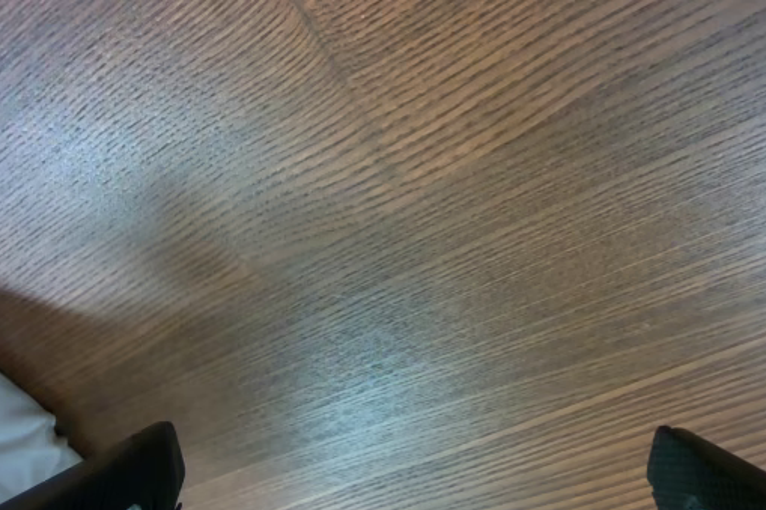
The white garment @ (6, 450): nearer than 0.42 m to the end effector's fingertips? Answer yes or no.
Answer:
Yes.
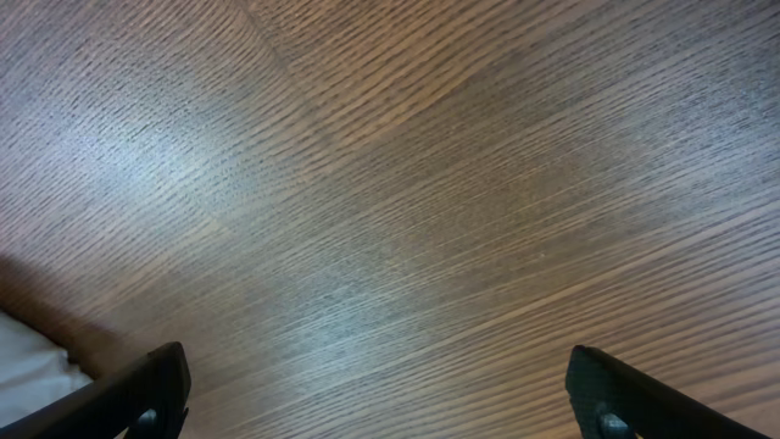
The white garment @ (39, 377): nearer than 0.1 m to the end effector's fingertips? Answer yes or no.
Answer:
No.
